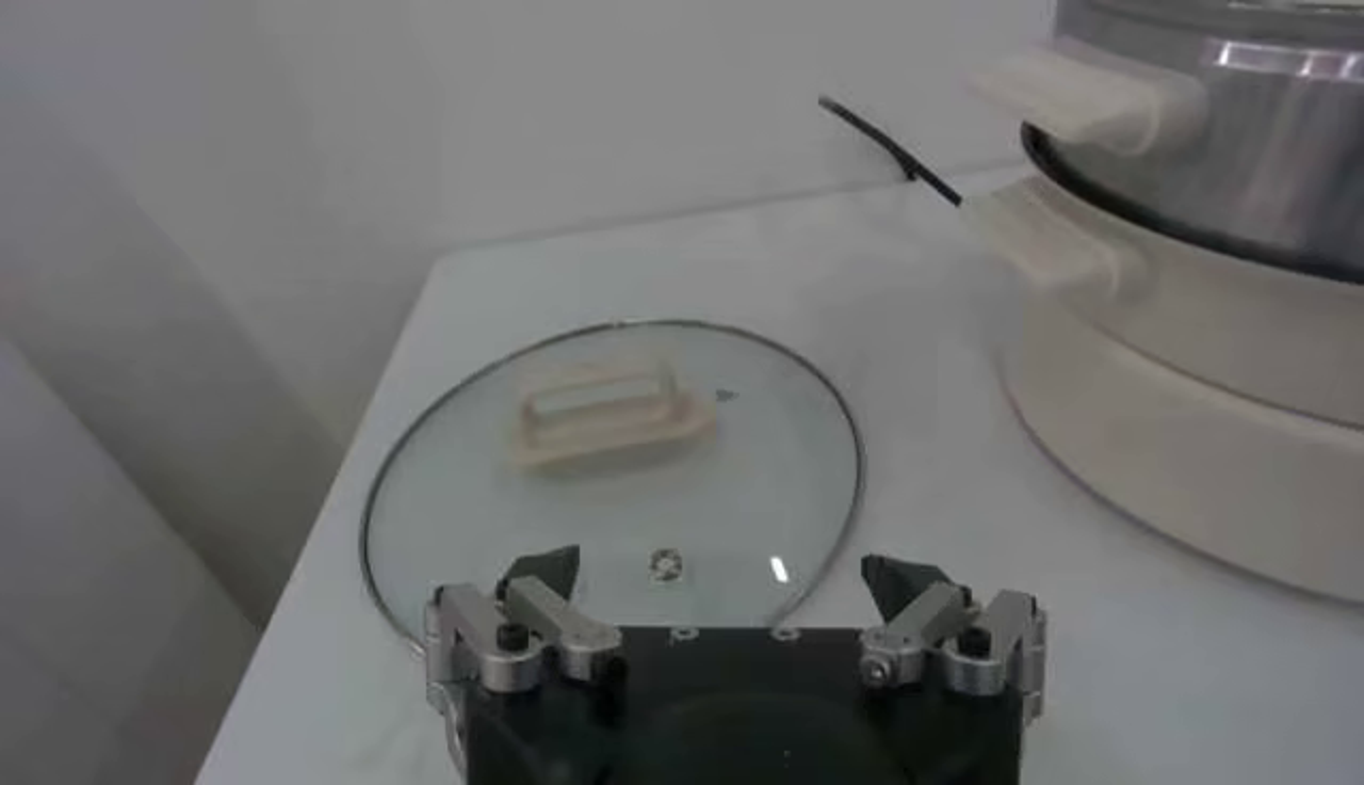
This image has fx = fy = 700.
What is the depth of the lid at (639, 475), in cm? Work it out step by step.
Real size ≈ 28.1 cm
Edges: (373, 487), (862, 466)
Size in the image = sqrt((862 - 373)^2 + (487 - 466)^2) = 489 px
Distance from the camera = focal length * real size / size in the image = 700 * 28.1 / 489 = 40.2 cm
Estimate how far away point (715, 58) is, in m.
0.574
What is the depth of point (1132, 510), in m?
0.319
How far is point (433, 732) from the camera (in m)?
0.294
